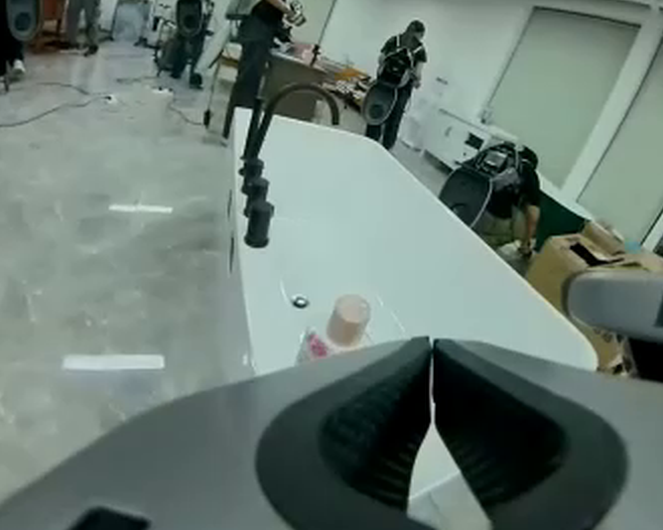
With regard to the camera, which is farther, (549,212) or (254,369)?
(549,212)

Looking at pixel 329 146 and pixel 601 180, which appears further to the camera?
pixel 601 180

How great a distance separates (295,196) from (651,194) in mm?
3171

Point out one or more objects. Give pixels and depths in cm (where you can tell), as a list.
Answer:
- bathtub (373, 230): 146.1 cm
- bottle (347, 321)

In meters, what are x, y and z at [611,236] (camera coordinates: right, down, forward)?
(2.050, -0.101, 1.648)

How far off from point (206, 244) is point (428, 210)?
3.394 ft

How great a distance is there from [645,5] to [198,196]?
440.7cm

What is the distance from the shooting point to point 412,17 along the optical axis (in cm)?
416.0

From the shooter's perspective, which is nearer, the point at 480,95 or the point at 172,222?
the point at 172,222

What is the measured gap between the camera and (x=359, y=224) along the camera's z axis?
156.6cm

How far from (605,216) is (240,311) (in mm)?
3380

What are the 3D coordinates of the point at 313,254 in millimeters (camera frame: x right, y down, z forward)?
(-83, -45, 1449)

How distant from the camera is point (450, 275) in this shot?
1.023m

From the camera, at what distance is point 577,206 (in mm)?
2390

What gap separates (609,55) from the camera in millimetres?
1789

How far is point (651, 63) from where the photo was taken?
142.2 centimetres

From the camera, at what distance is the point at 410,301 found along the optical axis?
1205 millimetres

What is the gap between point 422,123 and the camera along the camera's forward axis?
3727 millimetres
